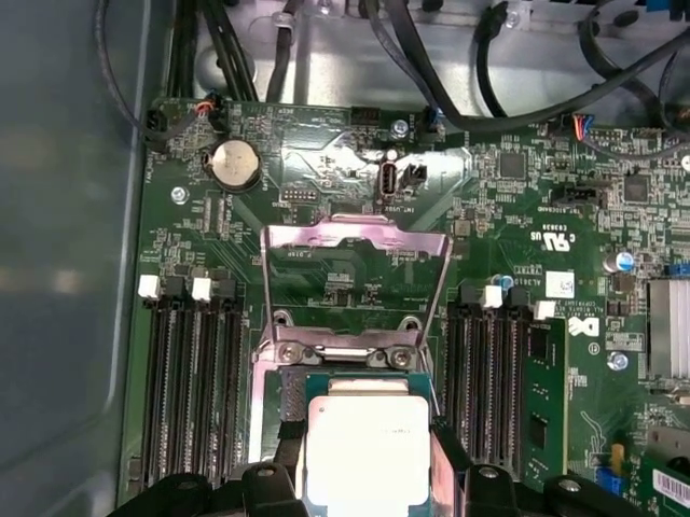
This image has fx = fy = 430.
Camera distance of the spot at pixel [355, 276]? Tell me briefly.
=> Maybe 185 mm.
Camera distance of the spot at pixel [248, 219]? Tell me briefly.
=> Maybe 185 mm.
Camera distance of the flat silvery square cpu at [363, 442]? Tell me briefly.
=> Maybe 147 mm.
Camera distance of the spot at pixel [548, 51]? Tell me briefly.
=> Maybe 212 mm.
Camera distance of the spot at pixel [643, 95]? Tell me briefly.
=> Maybe 194 mm.
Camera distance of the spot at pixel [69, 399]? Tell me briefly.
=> Maybe 142 mm.
